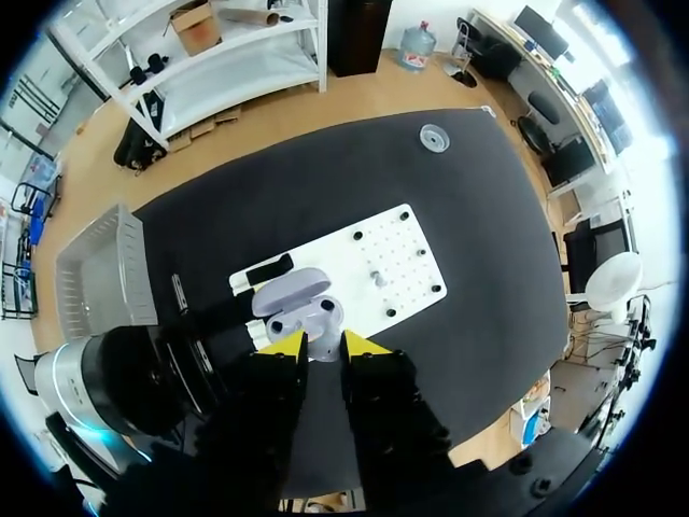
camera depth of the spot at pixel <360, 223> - 33.2 cm.
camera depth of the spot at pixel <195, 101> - 106.6 cm.
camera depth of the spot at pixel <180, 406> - 9.5 cm.
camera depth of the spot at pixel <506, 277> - 33.4 cm.
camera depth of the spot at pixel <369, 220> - 33.3 cm.
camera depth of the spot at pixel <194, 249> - 32.4 cm.
